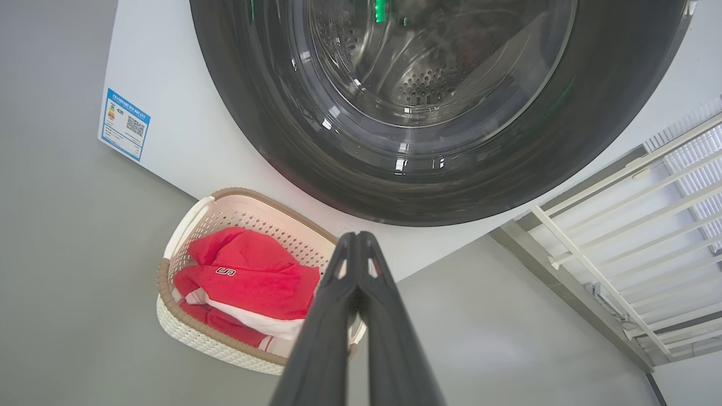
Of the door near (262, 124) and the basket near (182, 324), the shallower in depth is the basket.
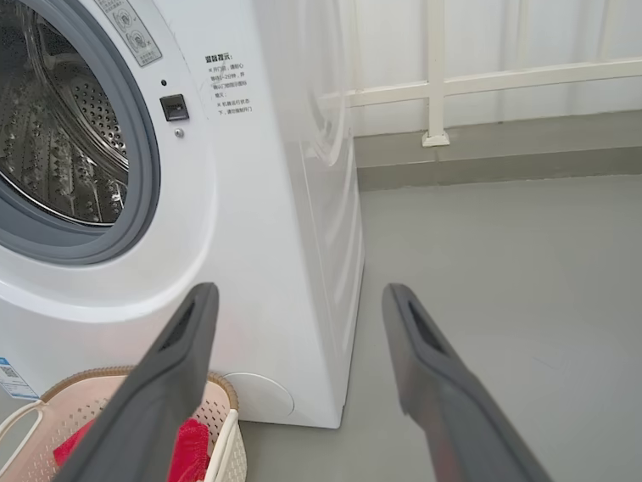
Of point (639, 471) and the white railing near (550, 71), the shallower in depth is point (639, 471).
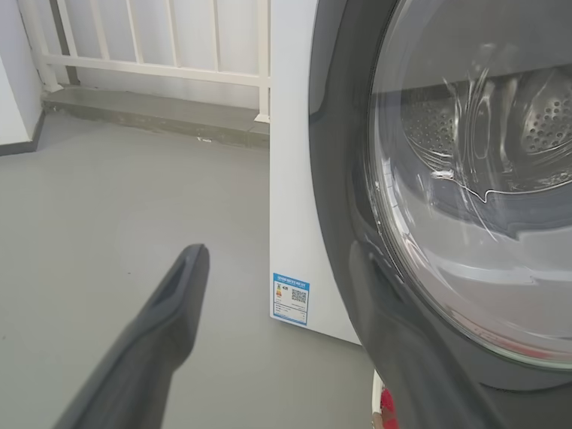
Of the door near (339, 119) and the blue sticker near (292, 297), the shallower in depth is the door.
